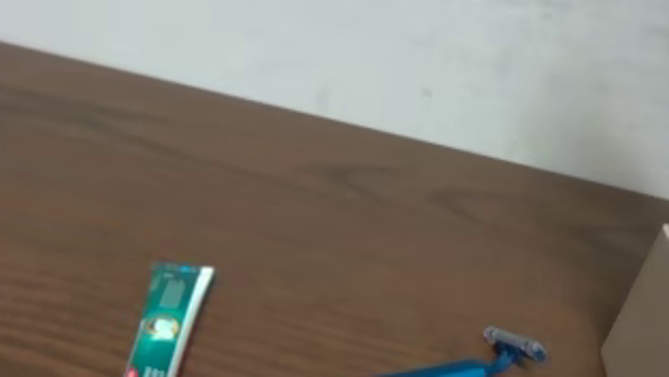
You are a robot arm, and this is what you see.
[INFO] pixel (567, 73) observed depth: 57.8 centimeters
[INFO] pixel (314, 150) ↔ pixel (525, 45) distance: 19.5 centimeters
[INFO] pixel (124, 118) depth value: 55.2 centimeters
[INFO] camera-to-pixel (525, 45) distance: 57.3 centimeters
